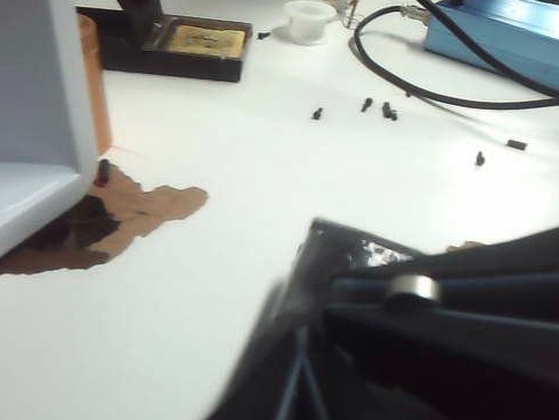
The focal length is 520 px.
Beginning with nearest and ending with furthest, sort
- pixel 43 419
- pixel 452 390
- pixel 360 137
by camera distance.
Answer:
pixel 452 390 < pixel 43 419 < pixel 360 137

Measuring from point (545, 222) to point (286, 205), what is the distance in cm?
13.4

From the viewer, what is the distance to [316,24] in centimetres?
41.9

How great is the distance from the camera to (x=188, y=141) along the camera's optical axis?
31.0 cm

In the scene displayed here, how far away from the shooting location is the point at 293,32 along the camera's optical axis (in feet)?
1.406

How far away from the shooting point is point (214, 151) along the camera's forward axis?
302 millimetres

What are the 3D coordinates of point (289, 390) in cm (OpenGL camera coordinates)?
(0.2, -2.7, -7.9)

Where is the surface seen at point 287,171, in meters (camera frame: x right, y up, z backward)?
(0.005, 0.021, -0.289)

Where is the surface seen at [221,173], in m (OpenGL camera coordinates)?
(-0.031, 0.020, -0.287)

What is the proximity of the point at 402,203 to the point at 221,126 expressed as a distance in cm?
12.3

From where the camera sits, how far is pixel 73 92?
22.0cm

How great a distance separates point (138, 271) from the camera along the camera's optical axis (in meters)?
0.231

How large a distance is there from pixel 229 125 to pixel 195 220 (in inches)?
3.55

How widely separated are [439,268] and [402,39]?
382 mm

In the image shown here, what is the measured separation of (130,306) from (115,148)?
0.118 metres

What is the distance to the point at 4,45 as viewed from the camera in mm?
201

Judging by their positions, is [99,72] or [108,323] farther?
[99,72]

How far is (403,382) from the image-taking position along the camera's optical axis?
0.089m

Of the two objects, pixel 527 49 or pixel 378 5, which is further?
pixel 378 5

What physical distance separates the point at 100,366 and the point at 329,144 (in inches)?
6.98

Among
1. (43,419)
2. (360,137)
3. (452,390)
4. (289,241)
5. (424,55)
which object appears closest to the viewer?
(452,390)

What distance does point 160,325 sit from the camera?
0.690 ft

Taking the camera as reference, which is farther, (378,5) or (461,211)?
(378,5)
